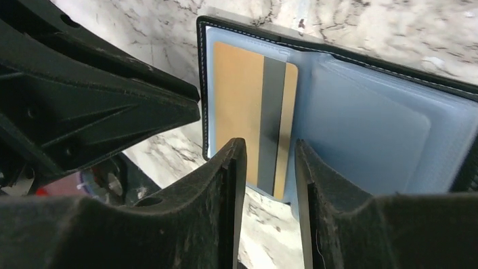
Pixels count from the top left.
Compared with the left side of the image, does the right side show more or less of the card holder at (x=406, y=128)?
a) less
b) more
b

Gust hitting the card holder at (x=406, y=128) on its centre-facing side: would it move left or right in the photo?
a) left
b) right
b

